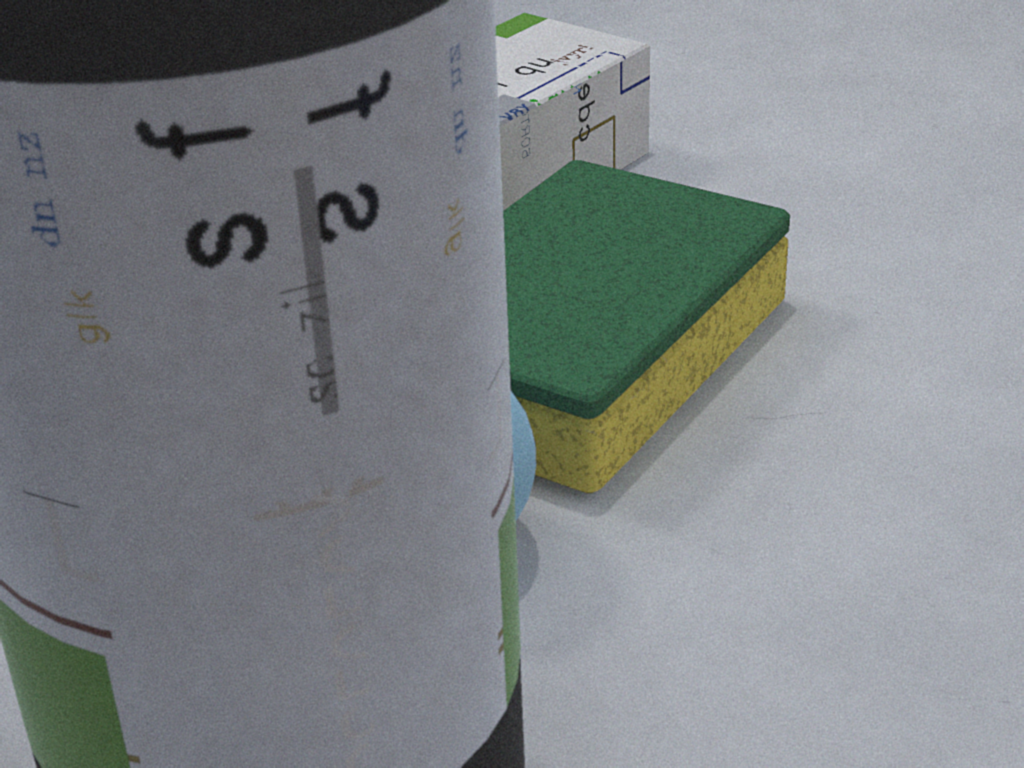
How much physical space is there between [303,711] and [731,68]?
1.248ft

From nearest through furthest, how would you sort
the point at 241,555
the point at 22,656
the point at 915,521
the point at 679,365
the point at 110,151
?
the point at 110,151 < the point at 241,555 < the point at 22,656 < the point at 915,521 < the point at 679,365

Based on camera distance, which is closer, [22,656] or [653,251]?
[22,656]

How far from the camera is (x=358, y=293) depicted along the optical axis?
0.596ft

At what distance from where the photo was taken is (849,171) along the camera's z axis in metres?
0.48

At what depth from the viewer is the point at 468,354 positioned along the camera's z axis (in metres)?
0.20

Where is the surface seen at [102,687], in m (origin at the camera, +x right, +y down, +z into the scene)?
(-0.052, 0.039, 0.208)

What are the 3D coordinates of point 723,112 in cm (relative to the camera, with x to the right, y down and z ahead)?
(6.7, -8.6, 51.5)

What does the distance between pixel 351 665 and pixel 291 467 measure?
0.108 feet

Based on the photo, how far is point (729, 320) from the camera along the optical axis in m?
0.39

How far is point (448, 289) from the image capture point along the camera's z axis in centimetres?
19.3

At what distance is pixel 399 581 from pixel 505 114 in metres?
0.25

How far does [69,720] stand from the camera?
0.22 m

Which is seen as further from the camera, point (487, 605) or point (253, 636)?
point (487, 605)

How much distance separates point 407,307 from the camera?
0.19 meters

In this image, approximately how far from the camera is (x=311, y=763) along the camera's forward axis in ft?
0.70

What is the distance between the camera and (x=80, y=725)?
0.21 m

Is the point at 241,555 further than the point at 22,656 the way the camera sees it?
No

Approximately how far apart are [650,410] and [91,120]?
0.21 m

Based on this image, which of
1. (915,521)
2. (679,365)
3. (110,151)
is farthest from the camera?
(679,365)

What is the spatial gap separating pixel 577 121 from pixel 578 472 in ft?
0.47

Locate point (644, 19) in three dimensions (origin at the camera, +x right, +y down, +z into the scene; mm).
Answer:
(48, -131, 585)

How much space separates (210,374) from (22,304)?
21 millimetres
